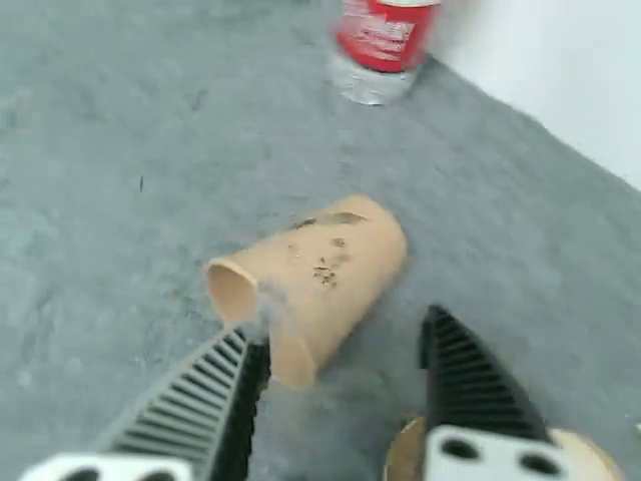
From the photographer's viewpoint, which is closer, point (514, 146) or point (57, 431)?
point (57, 431)

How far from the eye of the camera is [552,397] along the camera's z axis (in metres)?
0.25

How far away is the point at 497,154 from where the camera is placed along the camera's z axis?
30.9 centimetres

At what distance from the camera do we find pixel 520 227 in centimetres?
29.1

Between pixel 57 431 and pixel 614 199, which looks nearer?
pixel 57 431

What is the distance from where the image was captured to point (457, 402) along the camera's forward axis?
0.09 meters

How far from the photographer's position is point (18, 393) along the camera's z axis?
21.0 centimetres

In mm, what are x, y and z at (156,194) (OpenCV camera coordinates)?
(-84, -22, 250)

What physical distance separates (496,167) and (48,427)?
0.29 meters

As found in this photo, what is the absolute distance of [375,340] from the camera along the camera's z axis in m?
0.24

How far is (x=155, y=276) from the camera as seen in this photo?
23.7 centimetres

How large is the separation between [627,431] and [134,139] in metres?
0.32

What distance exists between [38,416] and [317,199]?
7.03 inches

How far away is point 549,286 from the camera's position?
0.28 meters

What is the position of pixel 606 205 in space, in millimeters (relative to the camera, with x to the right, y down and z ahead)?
(200, -19, 309)

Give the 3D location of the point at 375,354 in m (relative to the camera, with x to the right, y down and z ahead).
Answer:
(0.035, 0.063, 0.242)

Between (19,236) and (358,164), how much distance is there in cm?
19.4

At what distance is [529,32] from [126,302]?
0.30 meters

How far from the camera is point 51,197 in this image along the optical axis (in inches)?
9.45

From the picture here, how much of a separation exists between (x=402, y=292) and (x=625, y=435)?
0.479ft
